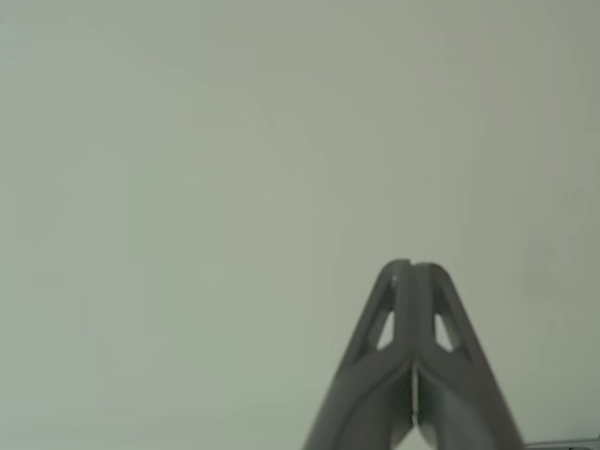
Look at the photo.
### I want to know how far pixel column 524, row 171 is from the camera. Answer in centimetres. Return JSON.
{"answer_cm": 64.2}

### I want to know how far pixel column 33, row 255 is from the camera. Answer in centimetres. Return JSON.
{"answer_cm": 73.1}

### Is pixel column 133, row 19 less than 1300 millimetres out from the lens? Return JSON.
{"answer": true}

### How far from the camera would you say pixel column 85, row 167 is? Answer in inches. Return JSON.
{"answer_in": 26.5}

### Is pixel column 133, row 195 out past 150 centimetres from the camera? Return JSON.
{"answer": false}

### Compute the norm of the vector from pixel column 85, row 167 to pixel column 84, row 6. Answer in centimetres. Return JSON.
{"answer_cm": 17.4}

